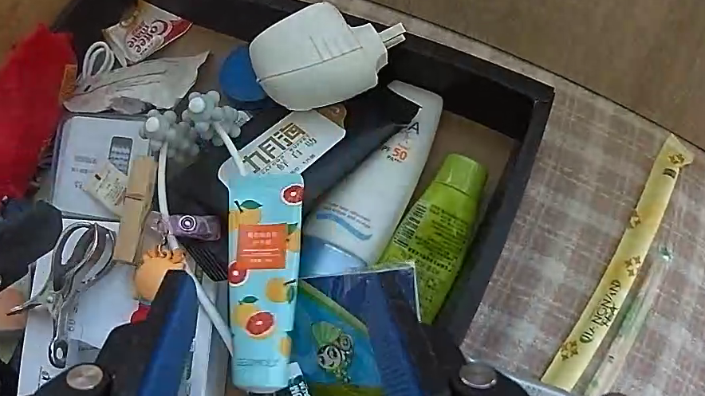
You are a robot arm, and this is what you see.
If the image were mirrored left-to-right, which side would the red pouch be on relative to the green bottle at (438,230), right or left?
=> Right.
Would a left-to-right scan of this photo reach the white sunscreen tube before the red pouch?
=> No.
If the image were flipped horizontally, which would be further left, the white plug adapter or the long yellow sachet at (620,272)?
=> The long yellow sachet.
